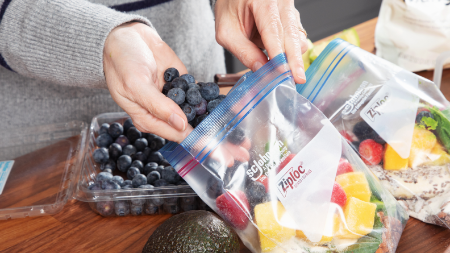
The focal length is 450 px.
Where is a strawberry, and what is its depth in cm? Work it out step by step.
Pixel: (234, 208)
Edges: (225, 191), (244, 229)
Size in pixels = √((244 − 225)² + (229 − 191)²) = 42 px
Actual size ≈ 3.6 cm
Distance = focal length × actual size ÷ size in pixels = 450 × 3.6 ÷ 42 = 38.6 cm
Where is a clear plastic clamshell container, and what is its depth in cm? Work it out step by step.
Pixel: (129, 195)
Edges: (83, 159), (208, 209)
Size in pixels = √((208 − 83)² + (209 − 159)²) = 135 px
Actual size ≈ 13.5 cm
Distance = focal length × actual size ÷ size in pixels = 450 × 13.5 ÷ 135 = 45.0 cm
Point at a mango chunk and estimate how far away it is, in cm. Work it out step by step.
Pixel: (271, 225)
Edges: (266, 202), (275, 246)
Size in pixels = √((275 − 266)² + (246 − 202)²) = 45 px
Actual size ≈ 3.7 cm
Distance = focal length × actual size ÷ size in pixels = 450 × 3.7 ÷ 45 = 37.0 cm
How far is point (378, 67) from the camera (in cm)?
47.2
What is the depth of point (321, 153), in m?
0.39
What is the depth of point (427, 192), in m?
0.42
